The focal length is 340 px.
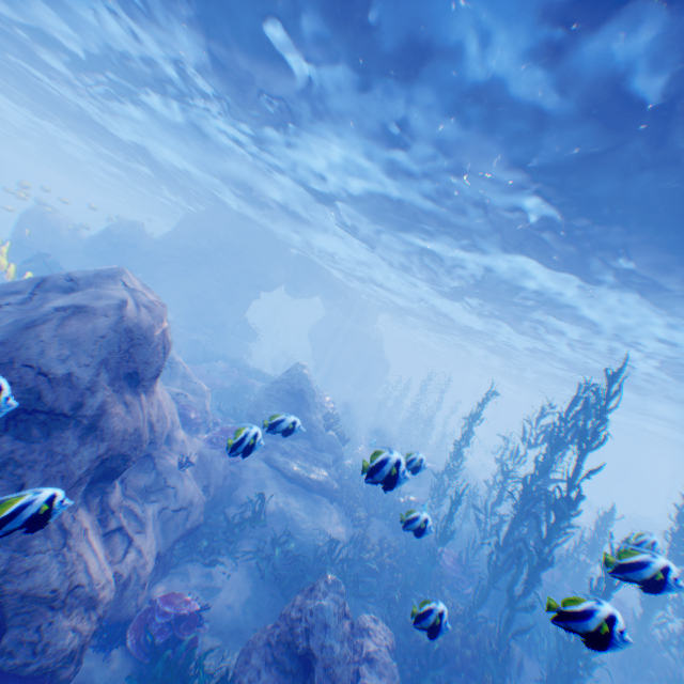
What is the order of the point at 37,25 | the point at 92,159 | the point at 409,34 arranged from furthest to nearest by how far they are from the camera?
1. the point at 92,159
2. the point at 37,25
3. the point at 409,34

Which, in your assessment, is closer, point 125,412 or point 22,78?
point 125,412

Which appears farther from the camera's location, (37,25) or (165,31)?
(37,25)

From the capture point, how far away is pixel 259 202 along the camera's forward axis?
22438mm

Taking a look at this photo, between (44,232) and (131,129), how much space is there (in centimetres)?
1033

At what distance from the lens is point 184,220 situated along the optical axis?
27.8 metres

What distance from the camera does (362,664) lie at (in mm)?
6477

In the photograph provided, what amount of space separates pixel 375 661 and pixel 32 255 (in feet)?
98.1

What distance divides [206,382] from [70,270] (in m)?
14.2

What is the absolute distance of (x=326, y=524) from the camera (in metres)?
11.8

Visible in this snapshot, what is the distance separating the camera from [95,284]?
6.64 m

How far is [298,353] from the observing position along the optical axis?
62875 mm

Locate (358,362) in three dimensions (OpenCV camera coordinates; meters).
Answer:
(1.94, 2.44, 40.00)

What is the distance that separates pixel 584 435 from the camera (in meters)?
8.06

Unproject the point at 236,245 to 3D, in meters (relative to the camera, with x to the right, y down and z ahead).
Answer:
(-8.90, -8.18, 28.92)

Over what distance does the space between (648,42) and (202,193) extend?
1072 inches

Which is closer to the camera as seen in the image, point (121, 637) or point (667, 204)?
point (121, 637)

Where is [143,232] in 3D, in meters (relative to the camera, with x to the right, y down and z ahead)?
(-14.85, -8.21, 25.62)

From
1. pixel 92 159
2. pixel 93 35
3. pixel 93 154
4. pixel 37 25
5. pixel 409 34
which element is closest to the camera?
pixel 409 34

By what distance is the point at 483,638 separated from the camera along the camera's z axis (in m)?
8.96

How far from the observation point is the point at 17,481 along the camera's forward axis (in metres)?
4.59

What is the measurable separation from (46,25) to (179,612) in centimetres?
2032

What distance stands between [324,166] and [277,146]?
218 centimetres
